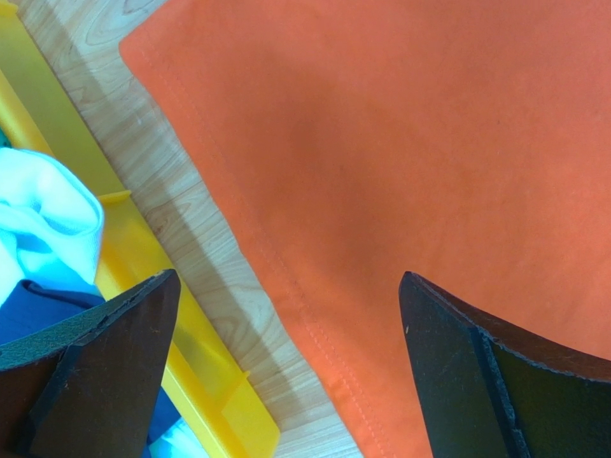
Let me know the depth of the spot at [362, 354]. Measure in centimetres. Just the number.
22.7

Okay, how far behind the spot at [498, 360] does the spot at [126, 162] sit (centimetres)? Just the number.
16.4

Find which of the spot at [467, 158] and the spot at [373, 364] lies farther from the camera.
spot at [373, 364]

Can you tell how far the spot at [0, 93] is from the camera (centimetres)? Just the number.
18.5

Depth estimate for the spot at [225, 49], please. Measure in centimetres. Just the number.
21.3

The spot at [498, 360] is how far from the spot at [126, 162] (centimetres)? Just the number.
22.8

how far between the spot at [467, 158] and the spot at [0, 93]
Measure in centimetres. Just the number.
21.7

